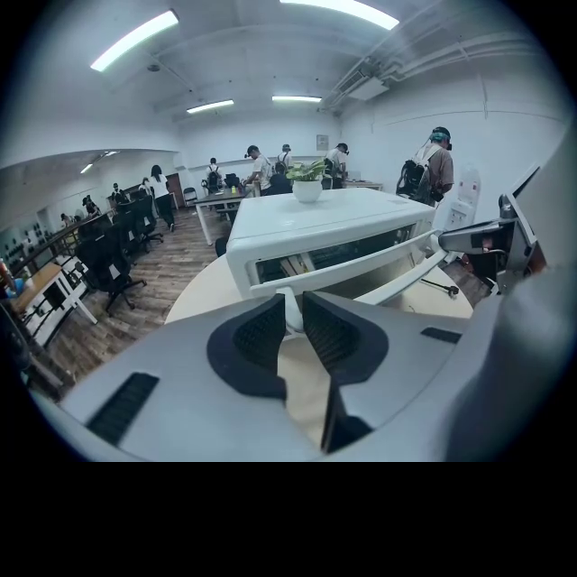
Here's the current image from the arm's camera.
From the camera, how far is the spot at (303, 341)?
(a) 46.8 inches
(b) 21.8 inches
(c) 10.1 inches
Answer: c
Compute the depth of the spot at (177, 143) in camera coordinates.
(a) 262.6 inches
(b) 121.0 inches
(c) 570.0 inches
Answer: b
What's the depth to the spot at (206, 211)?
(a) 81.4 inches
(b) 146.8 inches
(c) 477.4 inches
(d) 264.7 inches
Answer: b
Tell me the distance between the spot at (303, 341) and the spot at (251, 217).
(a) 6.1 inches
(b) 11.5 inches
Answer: b
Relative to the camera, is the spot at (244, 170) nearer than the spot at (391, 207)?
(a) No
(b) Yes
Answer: a
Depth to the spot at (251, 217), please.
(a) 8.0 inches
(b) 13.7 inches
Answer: a
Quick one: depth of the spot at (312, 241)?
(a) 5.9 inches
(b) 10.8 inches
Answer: a
